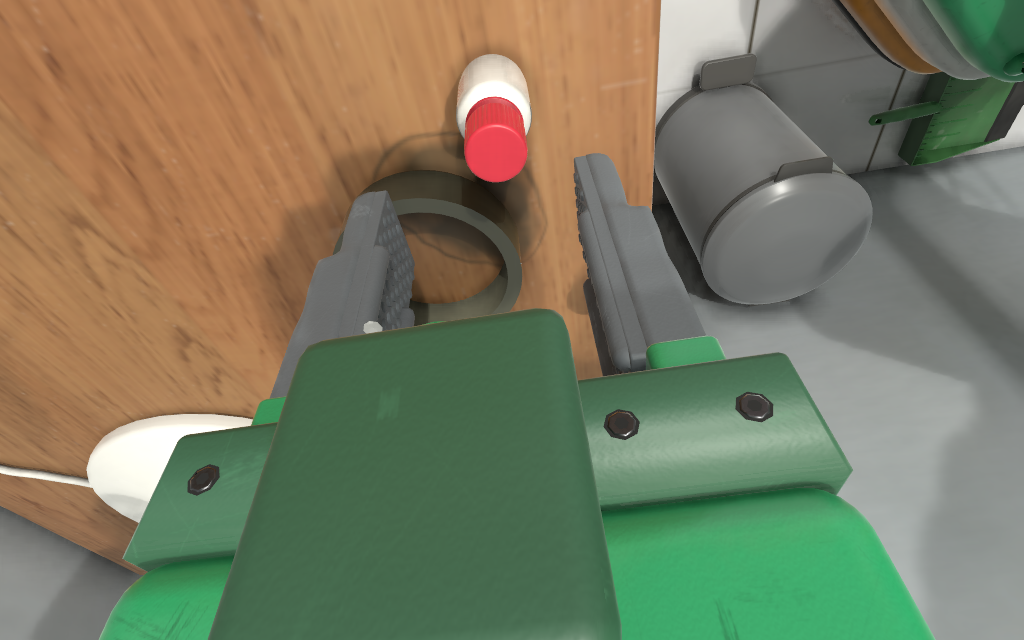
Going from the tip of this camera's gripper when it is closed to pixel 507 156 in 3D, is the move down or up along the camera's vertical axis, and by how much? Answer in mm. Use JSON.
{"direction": "up", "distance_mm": 21}

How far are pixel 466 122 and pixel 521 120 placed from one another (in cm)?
2.0

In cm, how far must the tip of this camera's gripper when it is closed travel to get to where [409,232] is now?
11.0

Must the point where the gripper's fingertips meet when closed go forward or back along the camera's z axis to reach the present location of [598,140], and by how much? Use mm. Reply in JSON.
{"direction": "forward", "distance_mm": 70}

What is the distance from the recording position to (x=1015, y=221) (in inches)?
36.73

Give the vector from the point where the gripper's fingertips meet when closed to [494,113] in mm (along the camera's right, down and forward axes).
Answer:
(2, -35, 10)

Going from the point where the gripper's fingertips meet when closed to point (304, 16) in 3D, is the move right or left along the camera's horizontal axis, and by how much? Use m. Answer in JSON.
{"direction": "left", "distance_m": 0.069}

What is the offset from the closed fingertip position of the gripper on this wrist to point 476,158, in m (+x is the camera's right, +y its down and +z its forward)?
(-0.004, -0.021, 0.012)

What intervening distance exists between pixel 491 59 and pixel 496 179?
0.177ft

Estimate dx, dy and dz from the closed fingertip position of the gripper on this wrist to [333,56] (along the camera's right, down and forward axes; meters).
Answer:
(-0.062, -0.069, 0.041)

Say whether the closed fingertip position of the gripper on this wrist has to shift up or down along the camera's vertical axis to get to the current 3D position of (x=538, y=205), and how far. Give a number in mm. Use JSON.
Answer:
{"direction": "up", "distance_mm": 23}

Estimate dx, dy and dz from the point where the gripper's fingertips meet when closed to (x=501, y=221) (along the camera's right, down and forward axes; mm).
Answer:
(2, -13, 78)

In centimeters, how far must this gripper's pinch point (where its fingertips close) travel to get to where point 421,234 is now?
10.8

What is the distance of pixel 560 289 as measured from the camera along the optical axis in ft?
0.94

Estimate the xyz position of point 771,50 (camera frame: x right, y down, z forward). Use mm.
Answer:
(472, -490, 921)

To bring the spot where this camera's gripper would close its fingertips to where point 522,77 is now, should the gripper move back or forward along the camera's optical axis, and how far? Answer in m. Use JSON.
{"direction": "forward", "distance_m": 0.038}

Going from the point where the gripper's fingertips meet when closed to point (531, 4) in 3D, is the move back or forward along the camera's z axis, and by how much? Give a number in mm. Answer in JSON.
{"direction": "forward", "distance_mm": 32}

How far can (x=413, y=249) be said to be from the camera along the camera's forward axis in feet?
0.86

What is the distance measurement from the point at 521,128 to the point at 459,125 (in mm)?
29

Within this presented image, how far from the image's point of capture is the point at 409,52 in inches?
7.71
